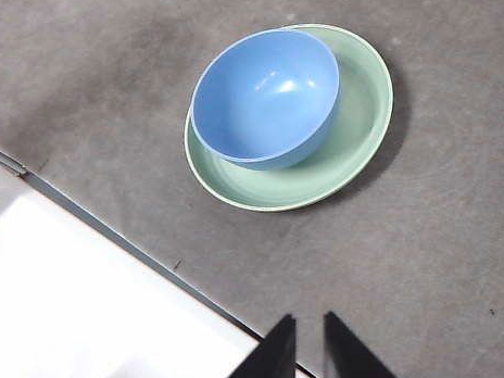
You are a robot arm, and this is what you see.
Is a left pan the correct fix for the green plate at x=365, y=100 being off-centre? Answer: no
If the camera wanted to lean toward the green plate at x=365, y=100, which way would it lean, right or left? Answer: right
